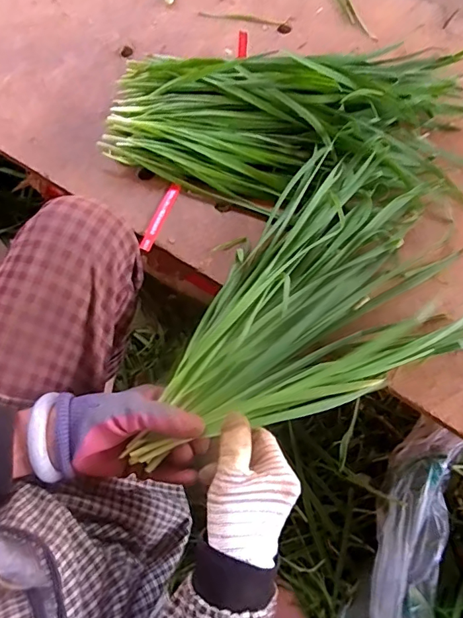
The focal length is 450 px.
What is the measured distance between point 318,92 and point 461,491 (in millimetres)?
508

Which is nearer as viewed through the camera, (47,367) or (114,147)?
(47,367)

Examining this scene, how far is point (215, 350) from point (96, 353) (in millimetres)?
113

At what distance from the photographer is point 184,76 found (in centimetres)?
49.6

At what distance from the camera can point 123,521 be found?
408mm

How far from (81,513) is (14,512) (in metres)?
0.069

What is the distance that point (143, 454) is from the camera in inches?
15.15

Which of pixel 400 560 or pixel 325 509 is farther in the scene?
pixel 325 509

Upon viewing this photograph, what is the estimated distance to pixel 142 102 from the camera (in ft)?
1.670

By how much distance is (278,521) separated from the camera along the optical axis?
344 mm

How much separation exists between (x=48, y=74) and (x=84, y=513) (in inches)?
20.22

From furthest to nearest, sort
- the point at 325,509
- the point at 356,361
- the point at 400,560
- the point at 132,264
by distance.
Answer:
1. the point at 325,509
2. the point at 400,560
3. the point at 132,264
4. the point at 356,361

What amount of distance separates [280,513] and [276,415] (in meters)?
0.078

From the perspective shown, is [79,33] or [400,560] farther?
[79,33]

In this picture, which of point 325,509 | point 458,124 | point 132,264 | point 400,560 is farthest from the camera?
point 325,509

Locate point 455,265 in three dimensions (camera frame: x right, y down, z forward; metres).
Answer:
(0.239, -0.046, 0.489)

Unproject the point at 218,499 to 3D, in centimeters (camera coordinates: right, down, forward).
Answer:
(-1.0, 14.2, 33.5)

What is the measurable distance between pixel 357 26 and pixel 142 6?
287 millimetres

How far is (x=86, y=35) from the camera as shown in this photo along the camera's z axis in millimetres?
592

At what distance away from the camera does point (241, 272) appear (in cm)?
45.9

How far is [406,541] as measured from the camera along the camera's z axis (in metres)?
0.500

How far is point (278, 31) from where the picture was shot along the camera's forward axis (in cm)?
60.3

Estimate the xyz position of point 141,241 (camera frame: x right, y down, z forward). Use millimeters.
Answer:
(-96, -72, 479)
